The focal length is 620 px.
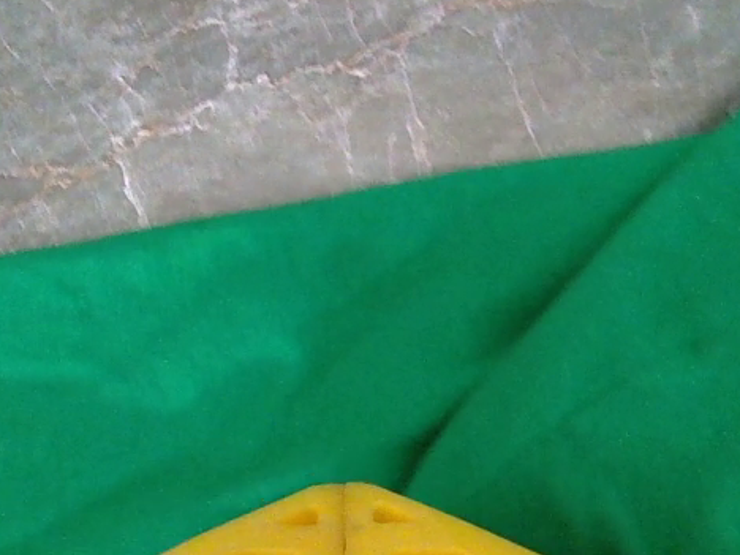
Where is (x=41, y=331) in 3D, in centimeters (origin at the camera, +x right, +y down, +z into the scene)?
(-8.0, 1.3, 14.7)

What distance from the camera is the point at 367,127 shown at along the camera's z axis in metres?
0.141

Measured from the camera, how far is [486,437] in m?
0.125

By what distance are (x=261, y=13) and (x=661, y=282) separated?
103 mm

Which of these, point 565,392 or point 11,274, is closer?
point 565,392

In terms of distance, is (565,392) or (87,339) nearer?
(565,392)

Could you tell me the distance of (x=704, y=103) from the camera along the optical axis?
0.438ft

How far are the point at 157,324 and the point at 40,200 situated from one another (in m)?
0.044

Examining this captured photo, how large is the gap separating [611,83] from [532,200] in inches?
1.20

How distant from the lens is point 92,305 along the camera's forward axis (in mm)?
145

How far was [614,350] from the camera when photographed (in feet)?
0.396

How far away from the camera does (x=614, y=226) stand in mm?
130

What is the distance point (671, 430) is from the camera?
0.129 meters

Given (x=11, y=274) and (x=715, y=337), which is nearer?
(x=715, y=337)

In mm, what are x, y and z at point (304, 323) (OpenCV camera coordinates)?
(-15, 11, 142)

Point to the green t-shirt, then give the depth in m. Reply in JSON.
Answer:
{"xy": [151, 381], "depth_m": 0.146}

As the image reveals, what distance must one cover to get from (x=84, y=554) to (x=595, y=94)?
0.163m

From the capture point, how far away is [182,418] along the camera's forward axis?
14.7 centimetres
